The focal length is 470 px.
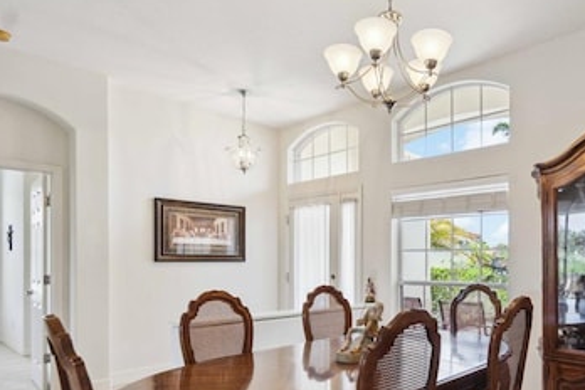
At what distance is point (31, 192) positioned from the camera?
5.62 meters

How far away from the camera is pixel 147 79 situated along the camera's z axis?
490 cm

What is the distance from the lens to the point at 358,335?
2.30 meters

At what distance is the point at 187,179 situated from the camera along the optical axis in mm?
5476

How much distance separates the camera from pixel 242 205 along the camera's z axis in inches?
230

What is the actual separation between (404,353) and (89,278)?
380 cm

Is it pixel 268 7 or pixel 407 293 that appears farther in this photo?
pixel 407 293

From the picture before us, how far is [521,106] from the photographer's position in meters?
3.58

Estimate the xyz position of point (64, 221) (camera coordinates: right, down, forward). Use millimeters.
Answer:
(-1983, 273, 4730)

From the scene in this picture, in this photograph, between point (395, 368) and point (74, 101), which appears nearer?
point (395, 368)

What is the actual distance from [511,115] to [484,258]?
121 cm

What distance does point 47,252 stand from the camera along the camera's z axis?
4.70m

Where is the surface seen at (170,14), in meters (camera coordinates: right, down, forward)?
(-0.77, -1.19, 3.59)

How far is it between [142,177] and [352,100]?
227 cm

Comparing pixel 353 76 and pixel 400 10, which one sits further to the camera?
pixel 400 10

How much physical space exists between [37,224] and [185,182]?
139cm

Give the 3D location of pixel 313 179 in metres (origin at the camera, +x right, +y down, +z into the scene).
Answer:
(0.29, -0.17, 5.80)

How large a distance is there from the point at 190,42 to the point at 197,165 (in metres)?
1.77

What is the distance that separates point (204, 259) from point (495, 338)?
4071 millimetres

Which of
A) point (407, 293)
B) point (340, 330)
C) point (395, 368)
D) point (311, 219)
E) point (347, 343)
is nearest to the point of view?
point (395, 368)

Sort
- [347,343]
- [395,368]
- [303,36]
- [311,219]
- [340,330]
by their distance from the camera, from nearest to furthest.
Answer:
[395,368], [347,343], [340,330], [303,36], [311,219]

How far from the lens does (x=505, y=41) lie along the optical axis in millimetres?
3499

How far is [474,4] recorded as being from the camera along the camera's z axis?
3.05 m
